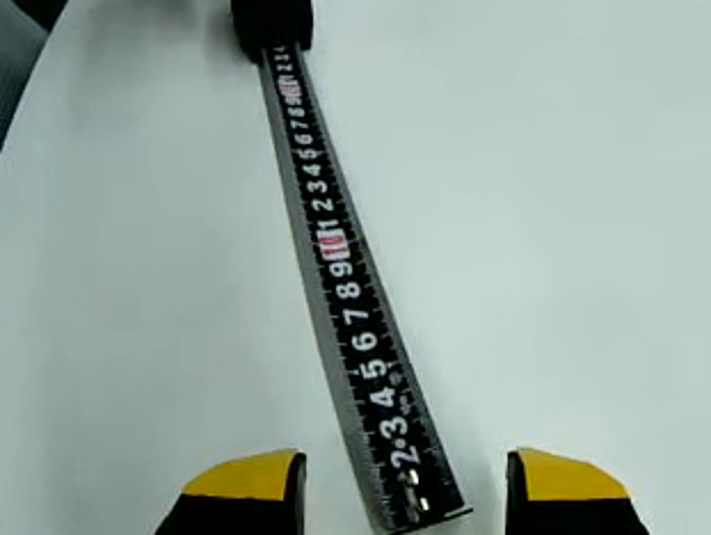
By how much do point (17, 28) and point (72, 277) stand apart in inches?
11.66

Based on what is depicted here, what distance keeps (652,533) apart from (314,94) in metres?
0.24

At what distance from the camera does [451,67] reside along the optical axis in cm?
23.4

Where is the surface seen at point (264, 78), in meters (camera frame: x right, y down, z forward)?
(-0.052, -0.101, 0.247)

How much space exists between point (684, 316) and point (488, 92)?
14.0 centimetres

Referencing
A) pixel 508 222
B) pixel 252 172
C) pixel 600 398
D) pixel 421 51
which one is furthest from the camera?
pixel 421 51

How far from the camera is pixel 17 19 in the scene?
1.011 feet

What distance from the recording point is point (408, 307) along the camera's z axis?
17.0cm

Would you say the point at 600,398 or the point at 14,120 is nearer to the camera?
the point at 600,398

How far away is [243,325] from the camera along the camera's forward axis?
0.563ft

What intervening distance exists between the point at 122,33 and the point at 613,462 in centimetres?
39.7

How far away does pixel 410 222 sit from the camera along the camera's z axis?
0.614 feet

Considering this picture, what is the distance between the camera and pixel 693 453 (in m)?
0.13

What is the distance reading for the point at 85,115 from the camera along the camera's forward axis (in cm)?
25.6

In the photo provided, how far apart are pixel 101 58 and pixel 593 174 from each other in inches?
12.85

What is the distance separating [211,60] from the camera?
26.9cm

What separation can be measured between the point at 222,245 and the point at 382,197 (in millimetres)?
68

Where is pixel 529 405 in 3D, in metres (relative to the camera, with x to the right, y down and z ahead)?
(0.056, 0.047, 0.149)

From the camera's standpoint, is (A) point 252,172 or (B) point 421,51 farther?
(B) point 421,51

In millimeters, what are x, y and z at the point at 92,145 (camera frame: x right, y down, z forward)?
(-150, -64, 239)

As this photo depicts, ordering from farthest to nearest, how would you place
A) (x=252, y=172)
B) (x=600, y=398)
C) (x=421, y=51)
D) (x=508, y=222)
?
(x=421, y=51), (x=252, y=172), (x=508, y=222), (x=600, y=398)

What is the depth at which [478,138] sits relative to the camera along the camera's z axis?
0.20 m

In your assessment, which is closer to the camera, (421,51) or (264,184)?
(264,184)
